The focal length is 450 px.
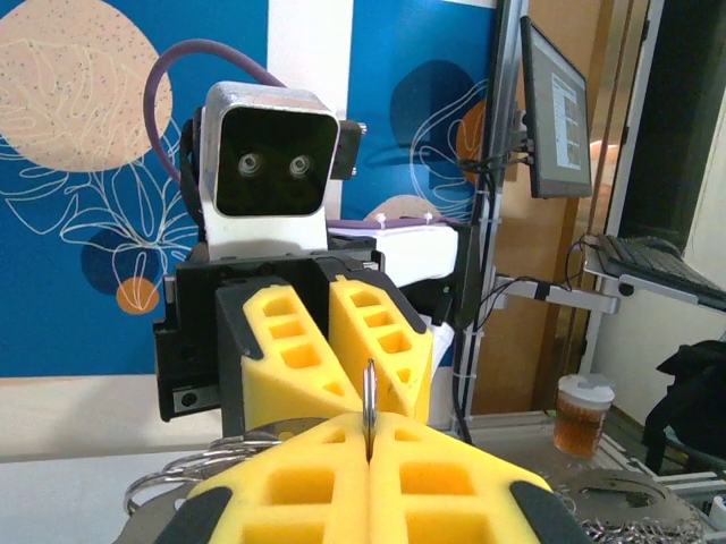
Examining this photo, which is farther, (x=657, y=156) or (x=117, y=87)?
(x=657, y=156)

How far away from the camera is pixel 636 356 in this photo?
7.440ft

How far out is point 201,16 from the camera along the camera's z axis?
0.62 m

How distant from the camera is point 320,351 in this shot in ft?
0.43

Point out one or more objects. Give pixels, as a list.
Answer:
- clear lidded plastic cup (589, 391)

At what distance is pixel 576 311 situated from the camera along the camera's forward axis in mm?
1074

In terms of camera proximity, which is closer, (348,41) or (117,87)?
(117,87)

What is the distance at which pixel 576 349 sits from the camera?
1101mm

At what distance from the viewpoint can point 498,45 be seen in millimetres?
695

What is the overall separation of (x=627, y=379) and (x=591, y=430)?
1.85 m

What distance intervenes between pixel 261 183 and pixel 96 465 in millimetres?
722

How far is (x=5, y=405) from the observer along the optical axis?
687mm

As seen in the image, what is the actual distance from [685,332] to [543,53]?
197.8 centimetres

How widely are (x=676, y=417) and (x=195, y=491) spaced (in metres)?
1.81

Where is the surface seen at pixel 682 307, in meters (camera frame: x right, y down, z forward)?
(1.489, 0.170, 2.064)

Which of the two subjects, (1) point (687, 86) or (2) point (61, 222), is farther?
(1) point (687, 86)

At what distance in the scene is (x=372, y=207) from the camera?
740mm

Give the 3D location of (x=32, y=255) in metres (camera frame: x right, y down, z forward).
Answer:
(-0.487, -0.023, 0.649)
